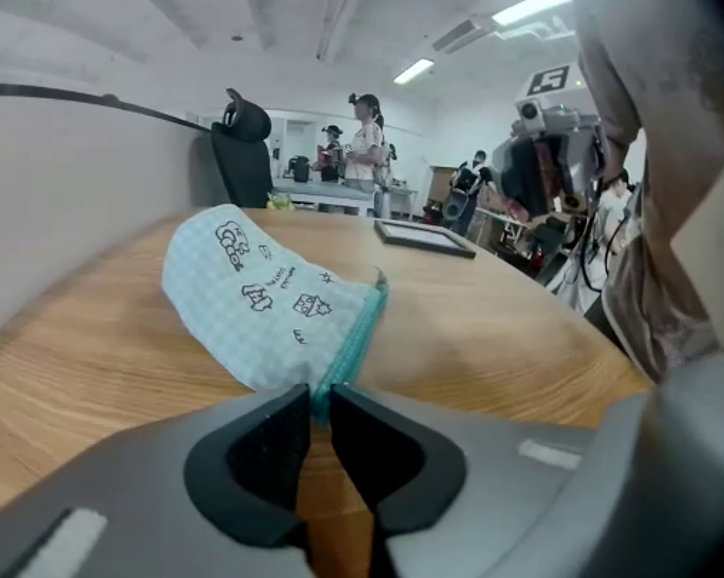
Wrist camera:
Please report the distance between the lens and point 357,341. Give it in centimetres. approximately 15.0 cm
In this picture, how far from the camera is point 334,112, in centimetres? approximately 408.8 cm
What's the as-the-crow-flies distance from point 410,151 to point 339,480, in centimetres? approximately 606.3 cm
